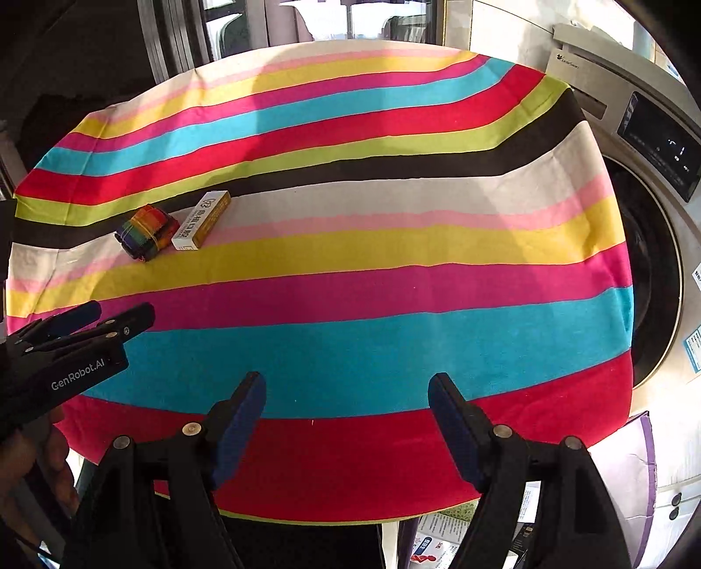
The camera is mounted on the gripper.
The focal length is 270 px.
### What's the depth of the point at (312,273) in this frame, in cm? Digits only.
19.9

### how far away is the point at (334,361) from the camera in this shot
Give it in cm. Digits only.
16.0

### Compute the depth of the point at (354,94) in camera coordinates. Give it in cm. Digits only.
32.0

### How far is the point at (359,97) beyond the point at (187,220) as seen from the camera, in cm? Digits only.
9.2

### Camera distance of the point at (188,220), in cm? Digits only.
22.6

